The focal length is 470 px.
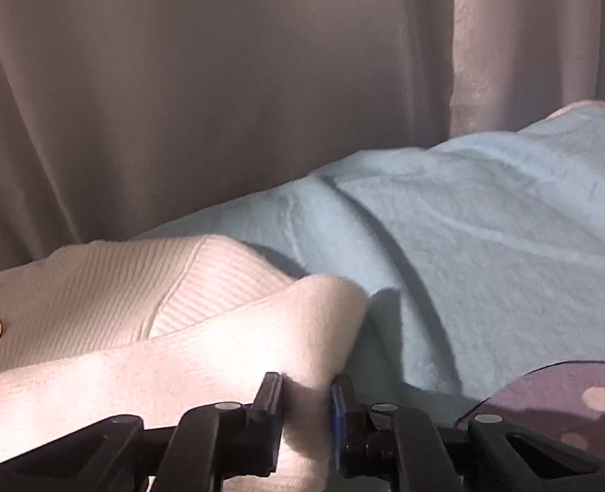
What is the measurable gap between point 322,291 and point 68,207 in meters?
0.32

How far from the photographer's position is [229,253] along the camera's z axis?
0.24 m

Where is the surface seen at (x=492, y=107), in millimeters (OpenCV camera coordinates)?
(159, -118, 367)

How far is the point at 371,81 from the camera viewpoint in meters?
0.36

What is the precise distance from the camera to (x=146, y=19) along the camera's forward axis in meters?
0.30

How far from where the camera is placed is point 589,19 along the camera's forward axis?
12.41 inches

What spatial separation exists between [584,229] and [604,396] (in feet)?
0.31

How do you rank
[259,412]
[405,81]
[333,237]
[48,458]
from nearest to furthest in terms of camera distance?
1. [48,458]
2. [259,412]
3. [333,237]
4. [405,81]

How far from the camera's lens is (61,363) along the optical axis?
0.651 feet

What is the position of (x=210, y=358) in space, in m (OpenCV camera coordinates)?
(-0.032, 0.039, 0.160)

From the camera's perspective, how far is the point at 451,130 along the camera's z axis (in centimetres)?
39.4

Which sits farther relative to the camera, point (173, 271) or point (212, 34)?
point (212, 34)

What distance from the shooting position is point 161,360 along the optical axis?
165mm

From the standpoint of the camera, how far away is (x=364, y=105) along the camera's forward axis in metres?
0.37

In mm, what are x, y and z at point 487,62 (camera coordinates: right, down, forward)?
(148, -150, 343)

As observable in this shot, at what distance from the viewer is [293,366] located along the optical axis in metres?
0.14

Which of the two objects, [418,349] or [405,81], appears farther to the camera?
[405,81]

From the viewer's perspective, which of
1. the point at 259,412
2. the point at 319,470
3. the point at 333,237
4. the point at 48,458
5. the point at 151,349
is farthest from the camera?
the point at 333,237

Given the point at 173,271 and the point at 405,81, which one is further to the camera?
the point at 405,81

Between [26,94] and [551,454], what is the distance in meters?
0.39

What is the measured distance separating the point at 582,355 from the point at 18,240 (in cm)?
45.7

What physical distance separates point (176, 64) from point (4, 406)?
0.862ft

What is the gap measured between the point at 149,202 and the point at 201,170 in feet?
0.18
